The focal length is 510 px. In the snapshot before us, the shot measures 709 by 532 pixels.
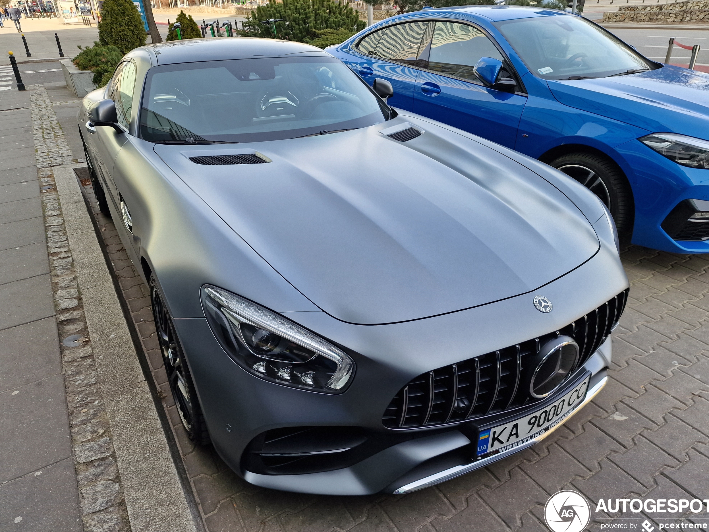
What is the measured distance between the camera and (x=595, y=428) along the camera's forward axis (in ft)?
7.59

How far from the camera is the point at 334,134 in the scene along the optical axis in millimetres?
2895

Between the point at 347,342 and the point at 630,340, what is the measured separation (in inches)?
83.3

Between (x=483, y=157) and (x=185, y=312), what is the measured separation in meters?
1.78

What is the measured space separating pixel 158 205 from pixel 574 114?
3003 mm

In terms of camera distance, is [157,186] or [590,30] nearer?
[157,186]

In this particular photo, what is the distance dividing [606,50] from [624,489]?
3.84 m

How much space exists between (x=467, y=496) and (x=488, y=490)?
3.6 inches

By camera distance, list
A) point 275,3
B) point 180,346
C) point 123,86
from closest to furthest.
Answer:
point 180,346
point 123,86
point 275,3

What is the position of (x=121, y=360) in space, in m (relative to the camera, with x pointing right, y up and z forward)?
(-1.25, -0.51, 2.74)

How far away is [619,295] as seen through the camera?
2017mm

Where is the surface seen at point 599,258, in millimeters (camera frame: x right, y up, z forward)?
(989, 28, 2064)

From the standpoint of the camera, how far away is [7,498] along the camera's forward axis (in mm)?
1997

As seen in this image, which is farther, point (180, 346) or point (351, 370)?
point (180, 346)

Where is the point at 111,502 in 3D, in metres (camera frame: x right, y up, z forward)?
(-0.94, -0.91, 1.97)

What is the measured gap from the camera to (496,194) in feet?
7.70

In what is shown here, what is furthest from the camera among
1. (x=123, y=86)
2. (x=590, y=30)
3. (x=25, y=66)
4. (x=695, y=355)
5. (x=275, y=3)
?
(x=25, y=66)

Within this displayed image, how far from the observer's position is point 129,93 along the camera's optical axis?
3.22m

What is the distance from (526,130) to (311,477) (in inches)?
128

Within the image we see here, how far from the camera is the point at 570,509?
1933 millimetres

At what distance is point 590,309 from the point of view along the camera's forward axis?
185 centimetres

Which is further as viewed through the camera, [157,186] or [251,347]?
[157,186]

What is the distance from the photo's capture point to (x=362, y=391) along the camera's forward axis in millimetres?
1568
